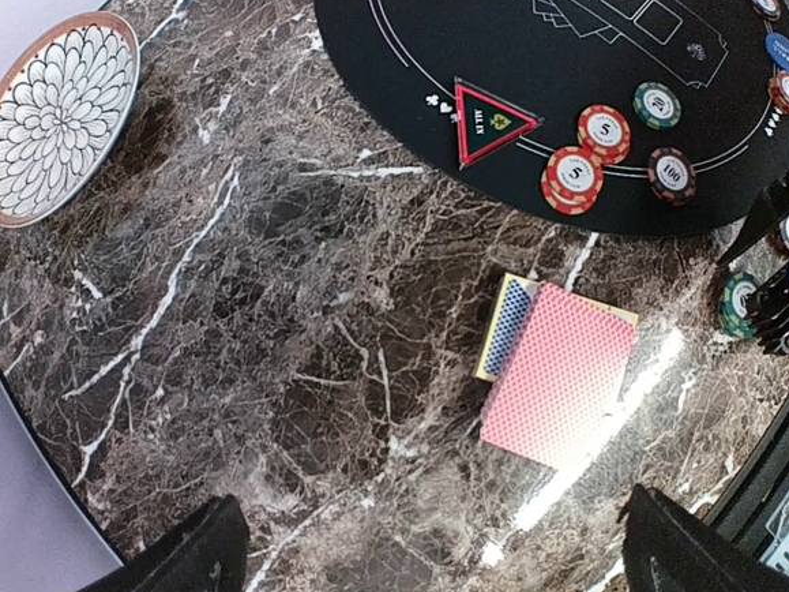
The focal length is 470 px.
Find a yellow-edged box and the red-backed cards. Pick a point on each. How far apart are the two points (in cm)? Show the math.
Yellow-edged box: at (502, 323), depth ~ 27.2 cm
Red-backed cards: at (559, 371), depth ~ 25.2 cm
Offset in the image plane ~ 3.9 cm
Depth offset = 27.2 - 25.2 = 2.0 cm
Distance = sqrt(offset in the image plane**2 + depth offset**2) = sqrt(3.9**2 + 2.0**2) = 4.4 cm
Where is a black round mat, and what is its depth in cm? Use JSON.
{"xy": [409, 30], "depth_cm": 32.7}
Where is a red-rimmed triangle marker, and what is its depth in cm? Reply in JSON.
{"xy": [491, 119], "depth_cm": 30.7}
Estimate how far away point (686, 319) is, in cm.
29.0
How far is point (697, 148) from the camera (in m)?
0.309
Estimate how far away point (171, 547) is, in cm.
6.5
